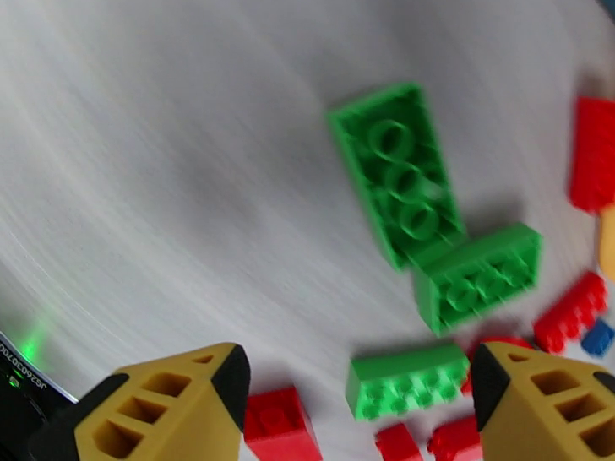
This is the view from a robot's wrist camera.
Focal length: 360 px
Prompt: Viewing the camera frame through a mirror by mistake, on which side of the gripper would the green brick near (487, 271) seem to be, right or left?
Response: left

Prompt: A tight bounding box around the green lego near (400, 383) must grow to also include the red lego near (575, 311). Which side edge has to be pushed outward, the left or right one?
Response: right

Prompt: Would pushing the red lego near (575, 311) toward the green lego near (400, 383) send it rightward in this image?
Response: no

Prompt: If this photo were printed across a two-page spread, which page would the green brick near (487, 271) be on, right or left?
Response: right

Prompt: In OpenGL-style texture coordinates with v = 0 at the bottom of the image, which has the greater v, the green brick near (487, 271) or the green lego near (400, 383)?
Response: the green brick

